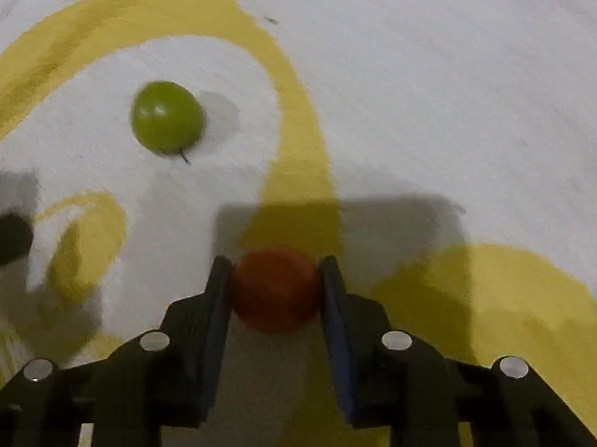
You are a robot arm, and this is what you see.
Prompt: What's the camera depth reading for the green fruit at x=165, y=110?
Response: Approximately 137 mm

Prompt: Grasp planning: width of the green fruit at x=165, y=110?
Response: Approximately 27 mm

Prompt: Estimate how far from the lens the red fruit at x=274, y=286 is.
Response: Approximately 104 mm

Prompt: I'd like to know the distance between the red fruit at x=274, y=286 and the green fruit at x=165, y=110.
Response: Approximately 74 mm

